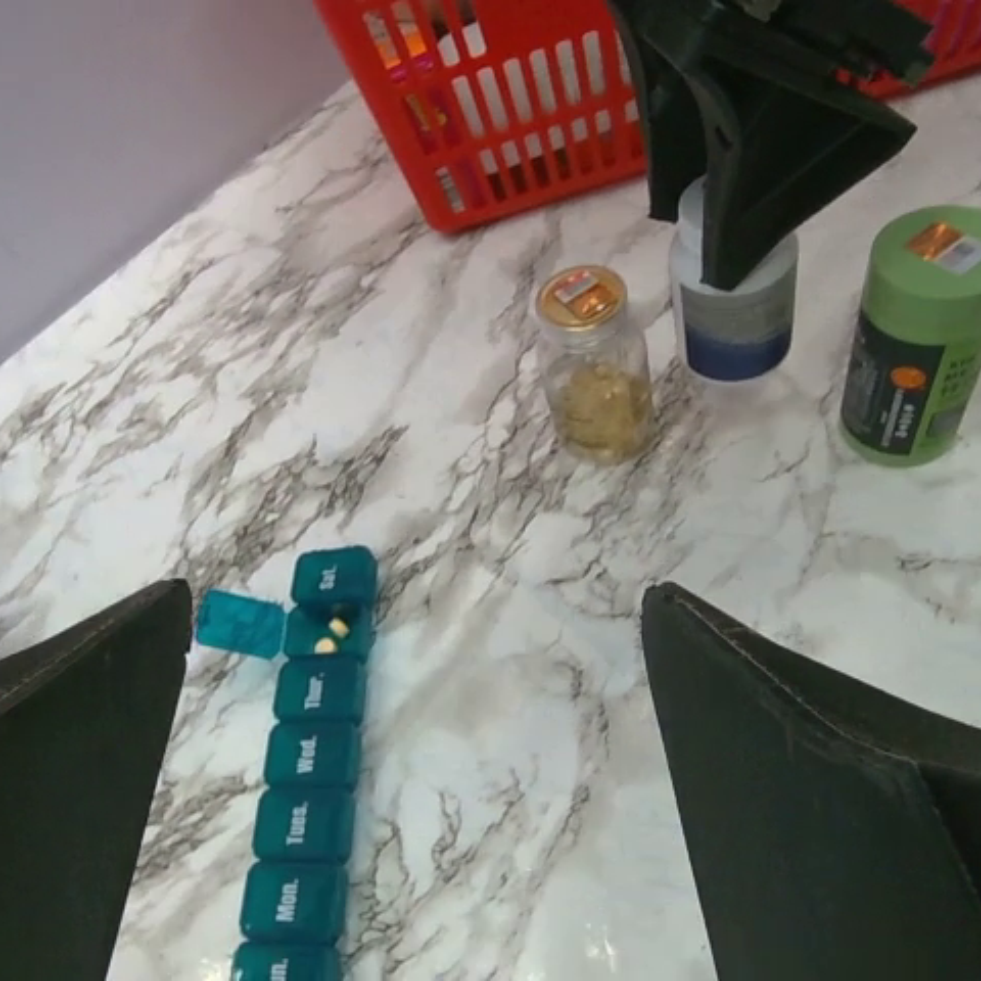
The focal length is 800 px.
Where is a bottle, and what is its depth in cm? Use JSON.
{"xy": [591, 346], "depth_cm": 34.3}
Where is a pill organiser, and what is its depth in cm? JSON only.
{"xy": [295, 888], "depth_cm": 31.4}
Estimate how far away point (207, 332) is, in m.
0.558
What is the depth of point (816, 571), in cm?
34.9
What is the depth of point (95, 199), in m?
0.611
